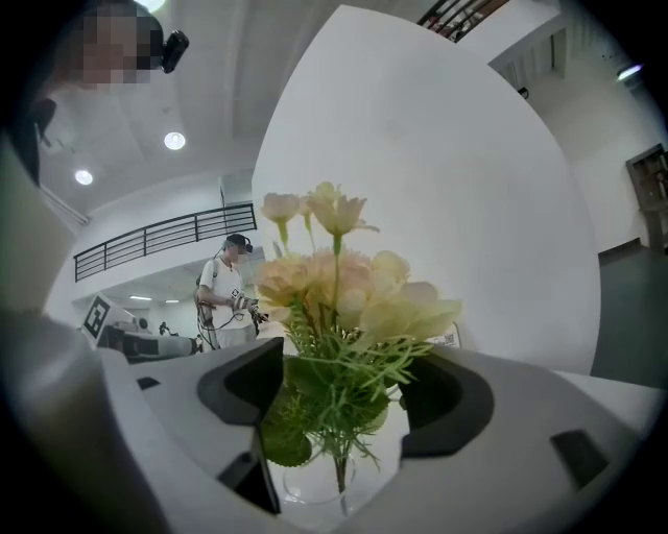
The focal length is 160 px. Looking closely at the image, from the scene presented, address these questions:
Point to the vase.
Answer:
(310, 488)

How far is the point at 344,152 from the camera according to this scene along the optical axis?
0.465 metres

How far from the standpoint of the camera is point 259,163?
1.942m

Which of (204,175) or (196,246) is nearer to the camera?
(196,246)

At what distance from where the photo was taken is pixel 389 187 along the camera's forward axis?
36.5cm

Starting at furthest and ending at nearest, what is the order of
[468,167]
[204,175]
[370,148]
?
[204,175]
[370,148]
[468,167]

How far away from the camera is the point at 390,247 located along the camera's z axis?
0.413m

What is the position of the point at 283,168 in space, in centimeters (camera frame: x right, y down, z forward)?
(-38.0, -70.3, 104.1)

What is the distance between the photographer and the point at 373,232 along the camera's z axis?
17.94 inches

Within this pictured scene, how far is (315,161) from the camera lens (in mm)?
636

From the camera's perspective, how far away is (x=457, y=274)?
275mm

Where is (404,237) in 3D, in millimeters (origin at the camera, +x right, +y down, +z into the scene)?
(173, -63, 369)

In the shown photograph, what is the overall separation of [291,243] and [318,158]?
29.98 inches

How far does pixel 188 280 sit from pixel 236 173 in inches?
146.83

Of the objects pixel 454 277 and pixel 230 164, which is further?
pixel 230 164

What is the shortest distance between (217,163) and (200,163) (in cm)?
53.2

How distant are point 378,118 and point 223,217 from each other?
479.2cm

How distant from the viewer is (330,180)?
580 millimetres
